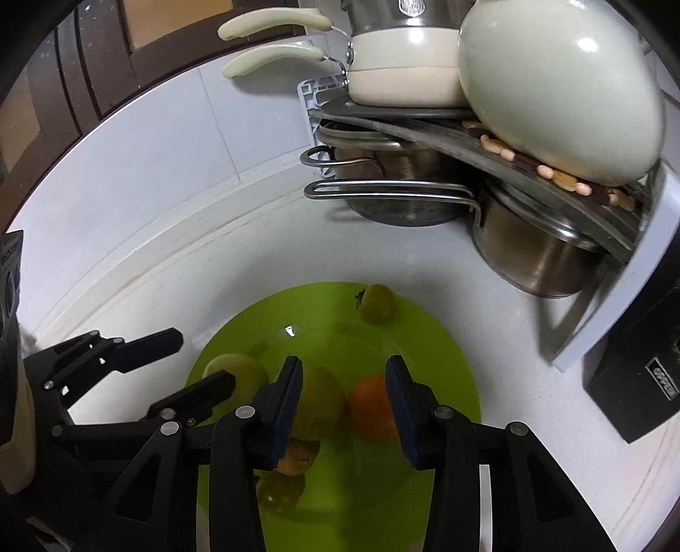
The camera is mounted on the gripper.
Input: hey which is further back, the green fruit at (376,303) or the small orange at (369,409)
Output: The green fruit
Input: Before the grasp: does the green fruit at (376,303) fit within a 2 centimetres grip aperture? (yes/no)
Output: No
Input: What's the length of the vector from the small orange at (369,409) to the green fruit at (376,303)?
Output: 83 millimetres
